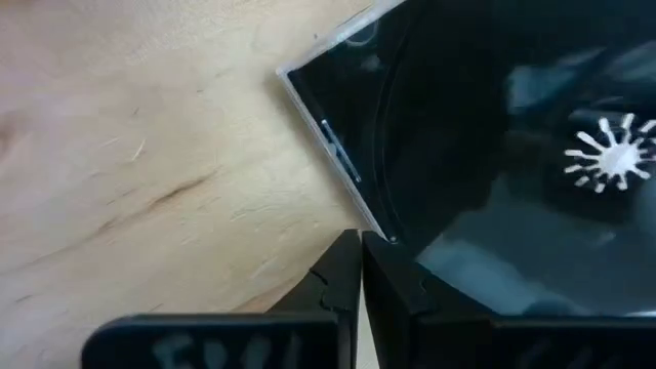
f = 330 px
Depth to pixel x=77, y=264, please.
73 mm
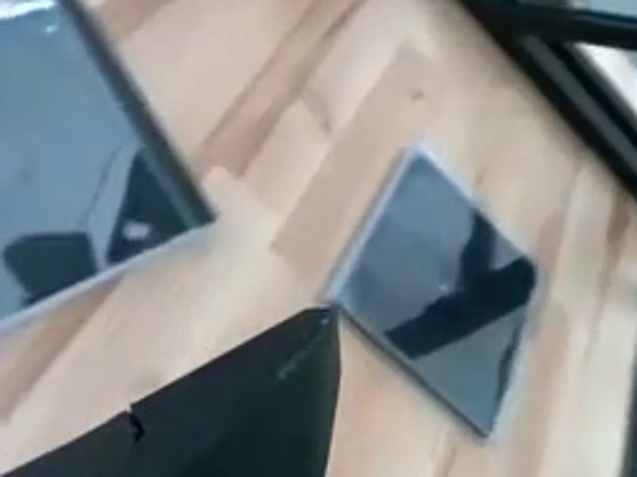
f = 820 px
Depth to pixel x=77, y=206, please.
359 mm
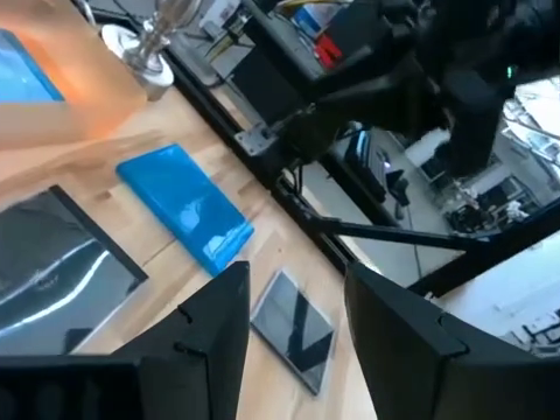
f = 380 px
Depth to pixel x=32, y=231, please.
300 mm
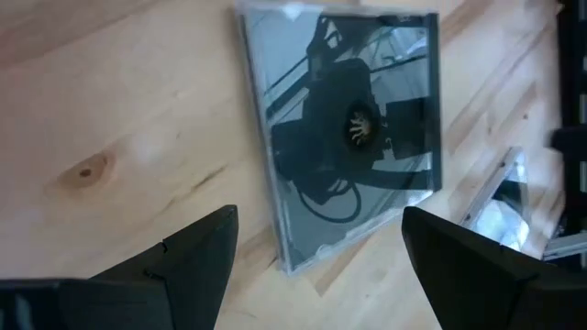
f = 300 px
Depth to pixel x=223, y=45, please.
119 mm
